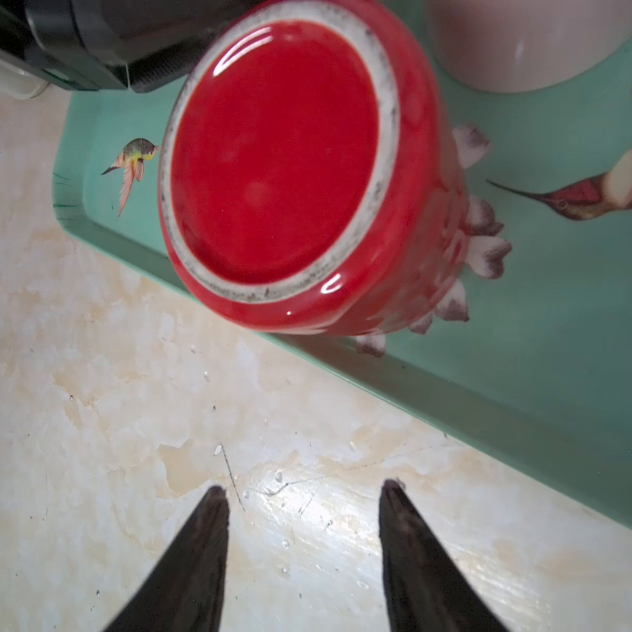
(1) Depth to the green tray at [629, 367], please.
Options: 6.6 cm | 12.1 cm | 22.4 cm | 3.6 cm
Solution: 12.1 cm
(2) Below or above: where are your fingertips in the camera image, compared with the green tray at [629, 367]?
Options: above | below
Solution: below
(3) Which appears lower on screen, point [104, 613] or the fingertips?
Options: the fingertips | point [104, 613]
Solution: point [104, 613]
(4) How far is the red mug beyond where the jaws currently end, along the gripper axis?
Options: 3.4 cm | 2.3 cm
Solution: 2.3 cm
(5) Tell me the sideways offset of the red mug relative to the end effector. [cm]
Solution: 0.4 cm to the right
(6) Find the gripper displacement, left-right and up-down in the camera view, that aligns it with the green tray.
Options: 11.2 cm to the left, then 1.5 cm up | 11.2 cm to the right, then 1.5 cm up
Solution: 11.2 cm to the right, then 1.5 cm up
